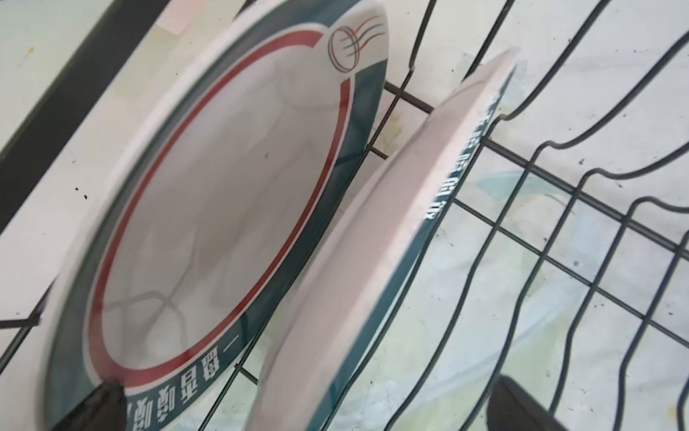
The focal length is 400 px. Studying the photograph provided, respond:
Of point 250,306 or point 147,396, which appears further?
point 250,306

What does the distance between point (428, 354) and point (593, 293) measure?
3.75 inches

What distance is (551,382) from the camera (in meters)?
0.232

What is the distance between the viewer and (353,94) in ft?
0.544

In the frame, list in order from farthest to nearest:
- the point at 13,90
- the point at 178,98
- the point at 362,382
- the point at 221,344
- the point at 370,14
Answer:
the point at 13,90
the point at 362,382
the point at 221,344
the point at 370,14
the point at 178,98

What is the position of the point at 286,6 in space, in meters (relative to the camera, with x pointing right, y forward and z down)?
(-0.015, 0.099, -0.051)

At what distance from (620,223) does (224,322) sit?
0.223 meters

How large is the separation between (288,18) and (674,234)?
24.6cm

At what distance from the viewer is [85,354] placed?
10.0cm

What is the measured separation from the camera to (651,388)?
0.231 metres

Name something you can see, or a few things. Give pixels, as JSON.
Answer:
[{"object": "black wire dish rack", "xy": [118, 48]}]

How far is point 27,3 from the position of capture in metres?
0.277

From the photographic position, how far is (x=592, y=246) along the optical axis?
0.241 m

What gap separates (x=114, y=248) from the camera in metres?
0.093

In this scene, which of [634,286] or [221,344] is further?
[634,286]

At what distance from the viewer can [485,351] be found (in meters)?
0.235

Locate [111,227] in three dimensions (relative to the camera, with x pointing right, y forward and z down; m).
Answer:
(-0.054, 0.088, 0.003)

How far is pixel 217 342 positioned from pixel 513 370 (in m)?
0.159
